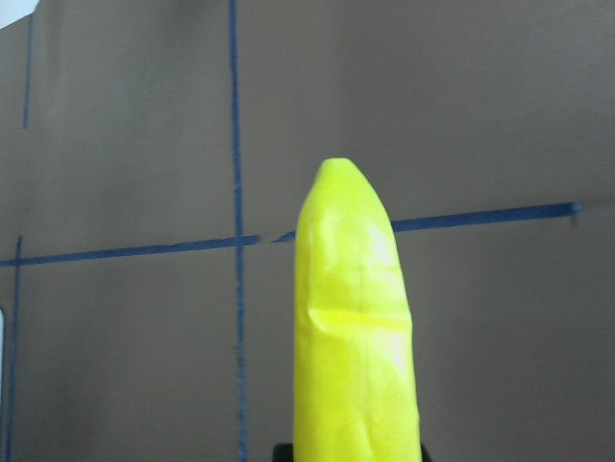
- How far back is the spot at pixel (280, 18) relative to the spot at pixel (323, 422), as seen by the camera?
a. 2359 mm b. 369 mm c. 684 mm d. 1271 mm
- b. 369 mm
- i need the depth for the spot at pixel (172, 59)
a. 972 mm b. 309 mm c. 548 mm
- c. 548 mm
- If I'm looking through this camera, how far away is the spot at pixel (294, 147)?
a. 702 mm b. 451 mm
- b. 451 mm
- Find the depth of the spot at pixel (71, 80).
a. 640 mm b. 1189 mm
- a. 640 mm
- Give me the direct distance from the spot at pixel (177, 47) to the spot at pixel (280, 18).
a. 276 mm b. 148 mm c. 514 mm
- b. 148 mm
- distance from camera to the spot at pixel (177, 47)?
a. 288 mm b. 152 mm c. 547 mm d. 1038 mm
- c. 547 mm
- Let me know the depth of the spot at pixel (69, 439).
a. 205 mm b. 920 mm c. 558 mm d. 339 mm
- c. 558 mm
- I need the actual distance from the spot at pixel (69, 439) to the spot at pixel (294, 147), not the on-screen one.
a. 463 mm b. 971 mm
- a. 463 mm
